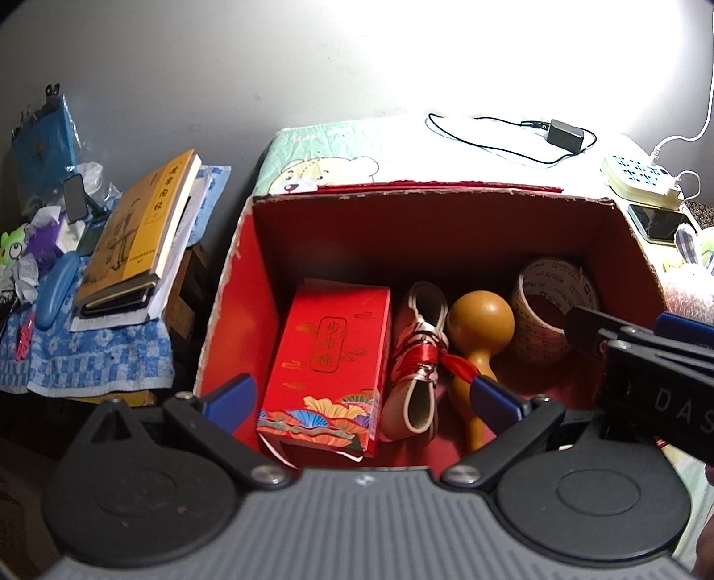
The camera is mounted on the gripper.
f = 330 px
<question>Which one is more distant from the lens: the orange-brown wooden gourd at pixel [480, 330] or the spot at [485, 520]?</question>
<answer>The orange-brown wooden gourd at pixel [480, 330] is the more distant one.</answer>
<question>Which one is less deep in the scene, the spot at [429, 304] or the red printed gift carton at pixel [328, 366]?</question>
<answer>Should be the red printed gift carton at pixel [328, 366].</answer>
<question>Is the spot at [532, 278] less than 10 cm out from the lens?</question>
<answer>no</answer>
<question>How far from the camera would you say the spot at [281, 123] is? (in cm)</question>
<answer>I'd say 53 cm.</answer>
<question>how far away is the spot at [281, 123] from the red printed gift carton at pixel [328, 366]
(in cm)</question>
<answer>Looks like 49 cm.</answer>
